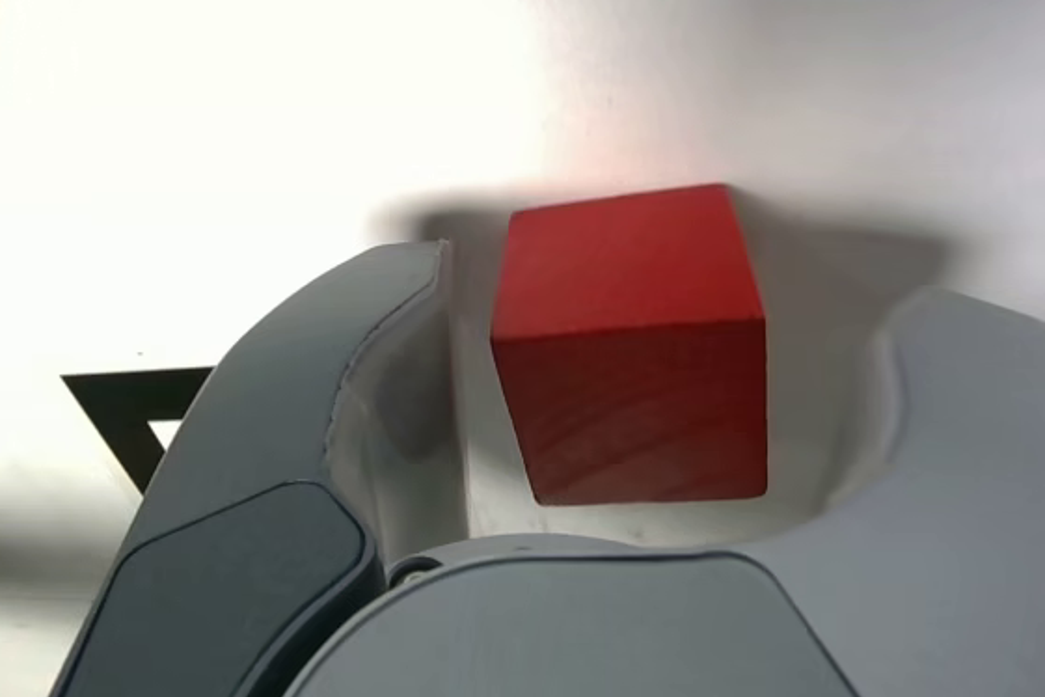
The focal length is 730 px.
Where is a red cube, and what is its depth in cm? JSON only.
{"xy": [628, 343], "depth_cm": 10.5}
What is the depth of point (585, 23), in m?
0.118
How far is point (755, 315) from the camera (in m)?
0.099
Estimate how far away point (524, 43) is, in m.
0.122
